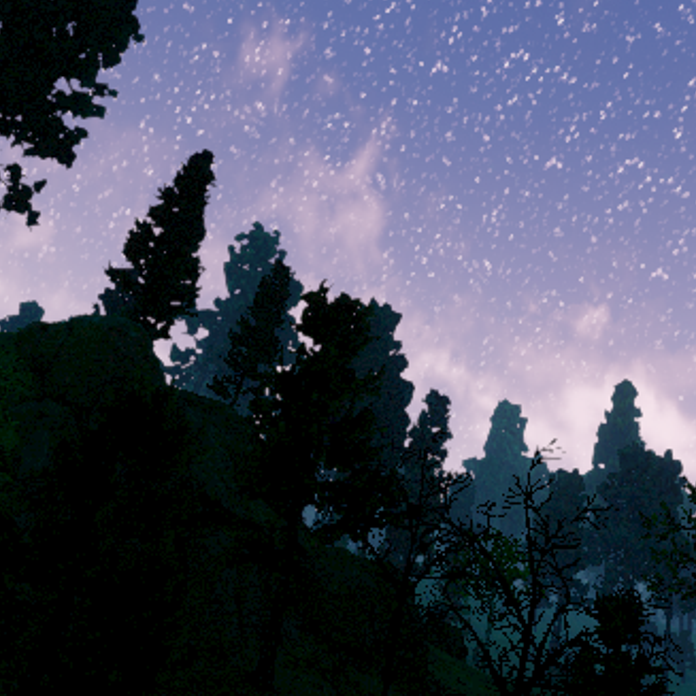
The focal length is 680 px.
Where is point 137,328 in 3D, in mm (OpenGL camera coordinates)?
(-10115, 1039, -33333)

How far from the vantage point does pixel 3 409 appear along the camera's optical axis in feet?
98.1

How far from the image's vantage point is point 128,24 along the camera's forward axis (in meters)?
56.2

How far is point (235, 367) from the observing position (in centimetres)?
5781

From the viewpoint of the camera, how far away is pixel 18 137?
5273 cm

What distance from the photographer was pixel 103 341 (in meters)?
32.4

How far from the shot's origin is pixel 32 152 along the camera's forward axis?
172 feet

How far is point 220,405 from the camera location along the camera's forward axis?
4715 cm

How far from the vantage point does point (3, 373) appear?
31.6m

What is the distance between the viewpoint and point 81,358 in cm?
3178
